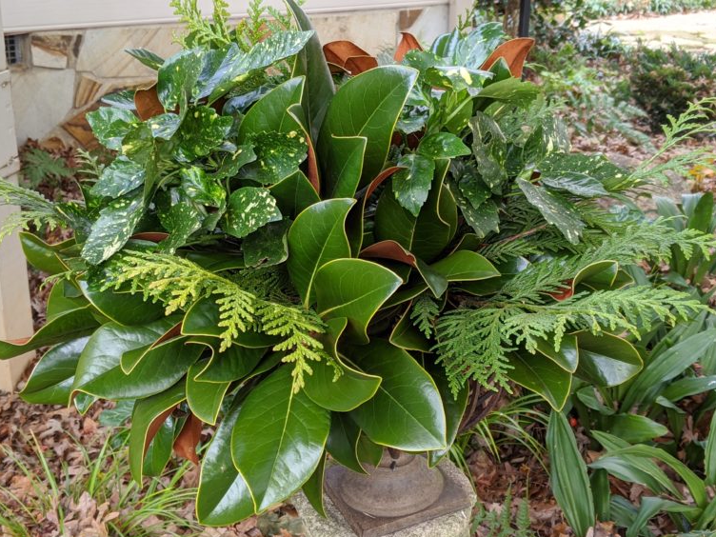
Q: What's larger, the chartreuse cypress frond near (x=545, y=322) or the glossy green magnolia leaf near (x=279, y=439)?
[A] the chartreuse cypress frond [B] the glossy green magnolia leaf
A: [A] the chartreuse cypress frond
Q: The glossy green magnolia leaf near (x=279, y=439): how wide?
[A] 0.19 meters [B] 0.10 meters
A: [B] 0.10 meters
